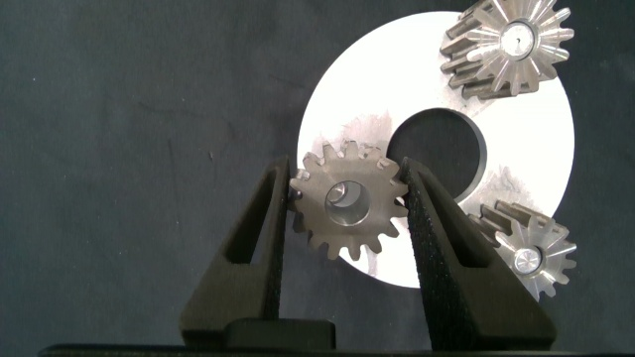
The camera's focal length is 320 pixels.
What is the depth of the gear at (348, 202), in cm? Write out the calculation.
True size ≈ 3.9 cm
Endpoints: (348, 141), (348, 252)
Apparent size = 252 - 141 = 111 px
Distance = focal length × true size / apparent size = 320 × 3.9 / 111 = 11.2 cm
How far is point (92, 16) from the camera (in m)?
0.154
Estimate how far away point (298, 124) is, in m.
0.163
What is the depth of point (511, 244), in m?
0.138
